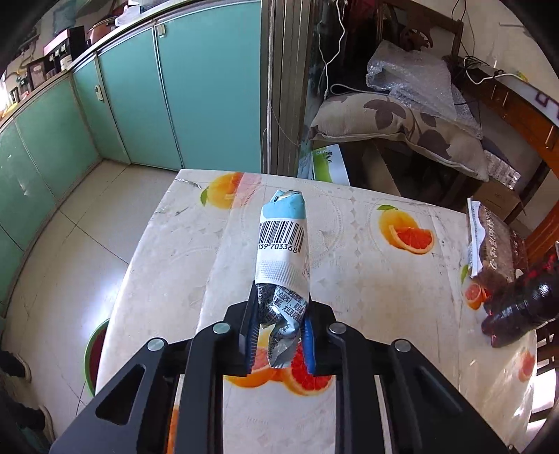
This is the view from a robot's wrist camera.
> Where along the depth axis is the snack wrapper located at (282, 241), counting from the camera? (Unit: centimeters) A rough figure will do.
About 9 centimeters
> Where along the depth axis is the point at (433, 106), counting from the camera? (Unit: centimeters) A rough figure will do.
About 34 centimeters
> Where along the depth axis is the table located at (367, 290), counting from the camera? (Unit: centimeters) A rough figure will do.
About 16 centimeters
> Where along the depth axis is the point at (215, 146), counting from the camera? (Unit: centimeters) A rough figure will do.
About 69 centimeters
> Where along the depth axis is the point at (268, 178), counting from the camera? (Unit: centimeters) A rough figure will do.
About 22 centimeters
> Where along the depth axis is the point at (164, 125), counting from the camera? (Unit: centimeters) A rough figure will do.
About 67 centimeters
